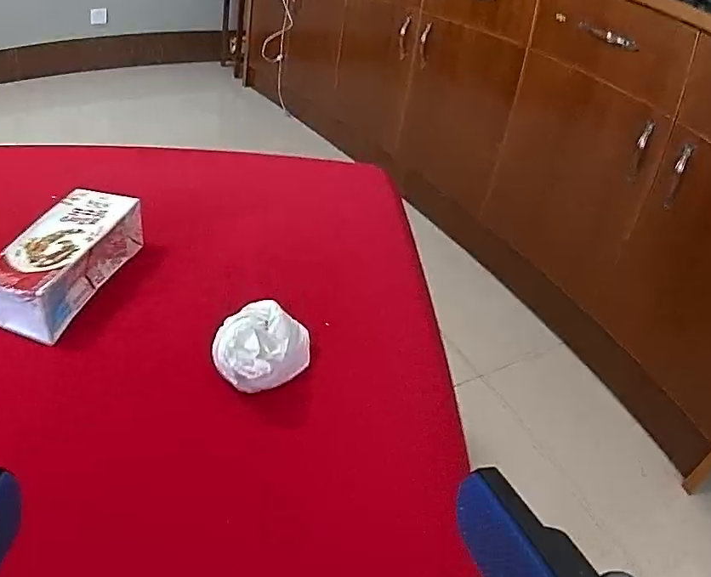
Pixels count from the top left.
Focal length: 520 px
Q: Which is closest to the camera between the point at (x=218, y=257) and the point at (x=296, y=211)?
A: the point at (x=218, y=257)
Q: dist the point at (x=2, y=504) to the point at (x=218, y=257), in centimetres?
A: 25.7 cm
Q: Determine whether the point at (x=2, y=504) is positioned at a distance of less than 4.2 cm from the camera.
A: no
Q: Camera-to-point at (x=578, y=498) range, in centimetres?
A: 78.6 cm
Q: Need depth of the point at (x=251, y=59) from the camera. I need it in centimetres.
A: 215.8 cm
